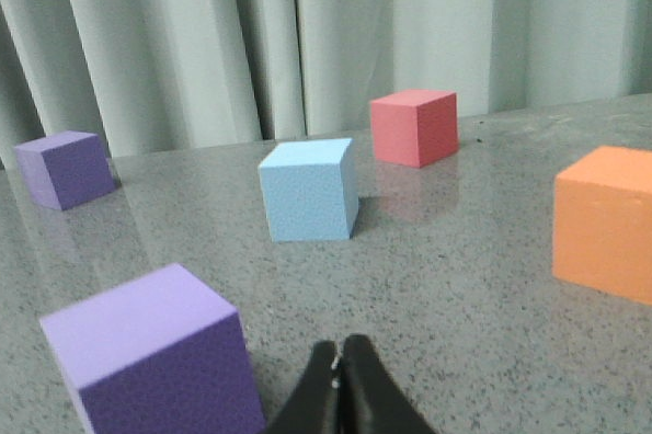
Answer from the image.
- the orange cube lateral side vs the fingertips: Right.
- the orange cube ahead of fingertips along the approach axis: 15.9 cm.
